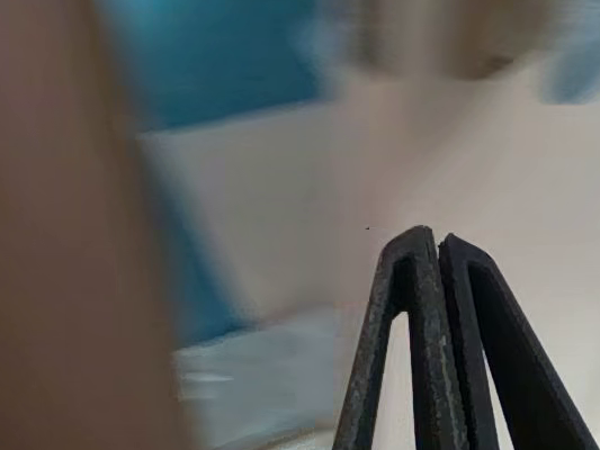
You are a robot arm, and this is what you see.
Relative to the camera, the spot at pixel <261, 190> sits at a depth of 70 in.
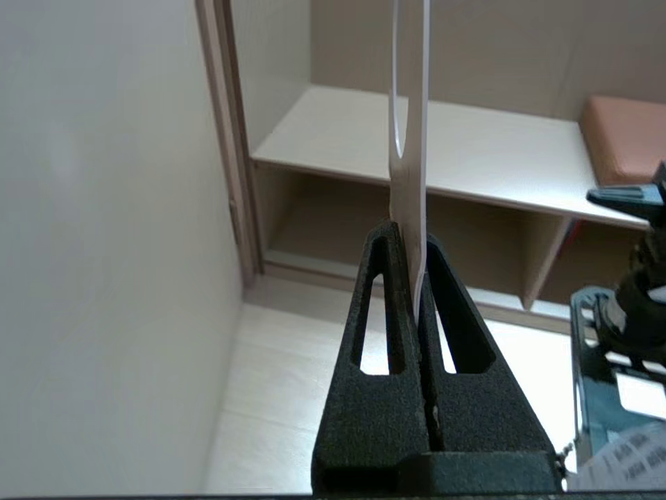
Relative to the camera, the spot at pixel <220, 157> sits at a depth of 41 in.
